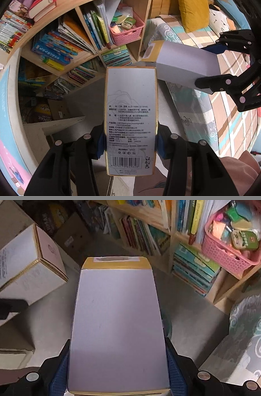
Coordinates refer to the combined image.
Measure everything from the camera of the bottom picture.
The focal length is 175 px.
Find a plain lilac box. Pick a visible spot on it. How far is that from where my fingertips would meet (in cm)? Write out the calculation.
Where the fingertips would meet: pixel (119, 347), depth ≈ 12.9 cm
Plain lilac box: pixel (118, 333), depth ≈ 10.7 cm
Forward = object depth − fingertip depth = 10.7 − 12.9 = -2.2 cm
Right of the fingertips ≈ -0.1 cm
Down from the fingertips ≈ -1.5 cm
Distance = √(forward² + right² + down²) = √((-2.2)² + (-0.1)² + (-1.5)²) = 2.7 cm
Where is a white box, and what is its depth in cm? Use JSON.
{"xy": [16, 270], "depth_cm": 12.2}
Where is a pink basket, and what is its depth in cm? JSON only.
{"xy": [235, 236], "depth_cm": 39.9}
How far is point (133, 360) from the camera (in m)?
0.097
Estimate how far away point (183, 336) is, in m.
0.826
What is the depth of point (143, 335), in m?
0.107
